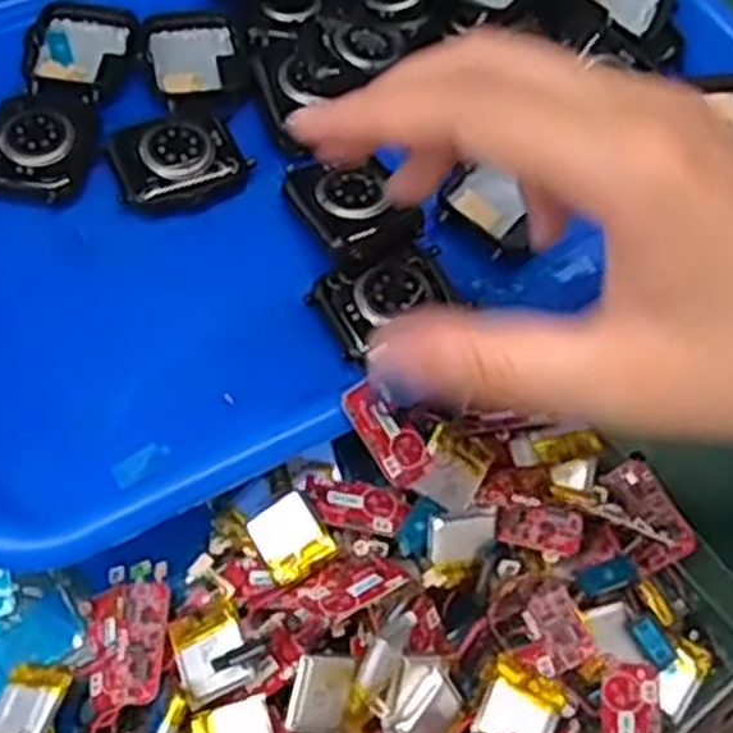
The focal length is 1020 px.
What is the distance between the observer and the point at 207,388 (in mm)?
300

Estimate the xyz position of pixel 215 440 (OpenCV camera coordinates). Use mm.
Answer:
(-43, 21, 291)

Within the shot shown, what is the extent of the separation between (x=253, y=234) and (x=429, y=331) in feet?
0.353

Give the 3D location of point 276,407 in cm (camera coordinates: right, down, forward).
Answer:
(-2.7, 1.2, 30.3)

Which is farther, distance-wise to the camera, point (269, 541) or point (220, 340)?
point (220, 340)

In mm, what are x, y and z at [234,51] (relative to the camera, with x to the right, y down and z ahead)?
(-48, -116, 363)

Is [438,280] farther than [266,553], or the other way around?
[438,280]

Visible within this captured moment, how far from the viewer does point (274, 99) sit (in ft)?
1.112

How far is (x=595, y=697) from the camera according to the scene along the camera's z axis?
0.286 metres

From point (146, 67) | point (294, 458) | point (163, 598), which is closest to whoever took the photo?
point (163, 598)

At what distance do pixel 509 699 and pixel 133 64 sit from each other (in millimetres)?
238

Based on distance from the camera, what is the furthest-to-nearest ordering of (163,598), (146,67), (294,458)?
(146,67) → (294,458) → (163,598)

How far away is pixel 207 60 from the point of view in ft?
1.177

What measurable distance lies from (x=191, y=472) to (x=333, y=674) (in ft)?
0.216

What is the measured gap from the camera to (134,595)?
0.881 feet

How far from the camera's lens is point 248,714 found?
25.0cm

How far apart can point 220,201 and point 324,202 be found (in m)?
0.035

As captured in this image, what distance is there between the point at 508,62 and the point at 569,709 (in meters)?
0.167

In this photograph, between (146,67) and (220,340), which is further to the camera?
(146,67)

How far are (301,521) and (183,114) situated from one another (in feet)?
0.485

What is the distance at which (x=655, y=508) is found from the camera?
308mm

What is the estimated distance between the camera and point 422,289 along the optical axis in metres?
0.318

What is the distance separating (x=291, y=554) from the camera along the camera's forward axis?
0.275 metres
